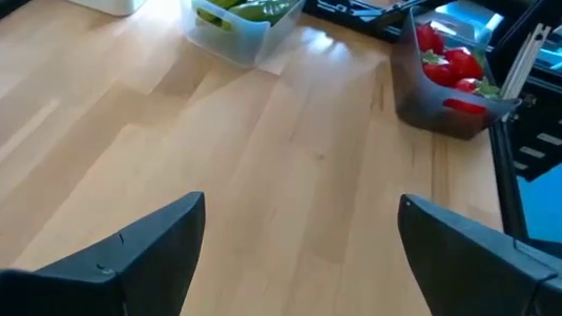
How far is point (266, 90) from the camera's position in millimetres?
472

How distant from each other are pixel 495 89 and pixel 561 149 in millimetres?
320

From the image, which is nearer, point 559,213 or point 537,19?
point 537,19

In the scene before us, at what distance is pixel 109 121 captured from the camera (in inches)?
15.19

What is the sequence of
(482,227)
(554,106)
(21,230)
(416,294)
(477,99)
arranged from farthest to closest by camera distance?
(554,106) → (477,99) → (416,294) → (21,230) → (482,227)

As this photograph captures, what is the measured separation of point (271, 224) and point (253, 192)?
1.61 inches

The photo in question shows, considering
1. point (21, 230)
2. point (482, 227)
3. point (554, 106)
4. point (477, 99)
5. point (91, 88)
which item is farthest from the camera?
point (554, 106)

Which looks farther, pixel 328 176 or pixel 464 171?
pixel 464 171

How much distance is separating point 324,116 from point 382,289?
0.23 meters

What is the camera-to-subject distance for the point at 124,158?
0.36 meters

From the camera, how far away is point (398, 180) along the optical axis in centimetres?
43.4

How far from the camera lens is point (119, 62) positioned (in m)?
0.44

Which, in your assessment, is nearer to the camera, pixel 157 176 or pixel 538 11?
pixel 157 176

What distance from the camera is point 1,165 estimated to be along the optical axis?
327 millimetres

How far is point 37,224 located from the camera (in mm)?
304

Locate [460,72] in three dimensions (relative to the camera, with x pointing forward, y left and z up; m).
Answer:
(0.496, -0.257, 0.122)

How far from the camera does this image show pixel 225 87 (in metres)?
0.46

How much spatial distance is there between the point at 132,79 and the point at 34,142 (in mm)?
138

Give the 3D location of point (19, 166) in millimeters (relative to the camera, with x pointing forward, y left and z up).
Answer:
(331, 266, -9)

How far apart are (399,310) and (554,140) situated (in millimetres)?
545

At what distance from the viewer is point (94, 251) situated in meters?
0.07

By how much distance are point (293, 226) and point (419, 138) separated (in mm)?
241

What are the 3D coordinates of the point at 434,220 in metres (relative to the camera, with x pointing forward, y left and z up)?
(0.087, -0.038, -0.016)
